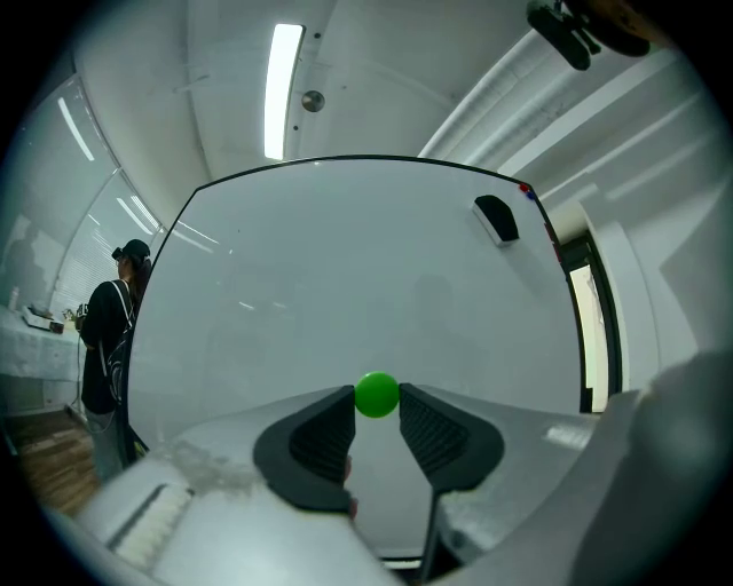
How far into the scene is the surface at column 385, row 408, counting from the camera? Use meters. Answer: 0.099 m
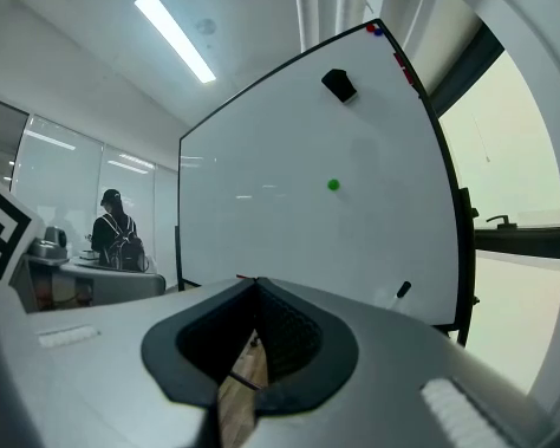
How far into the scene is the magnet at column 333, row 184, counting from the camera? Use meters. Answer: 0.484 m
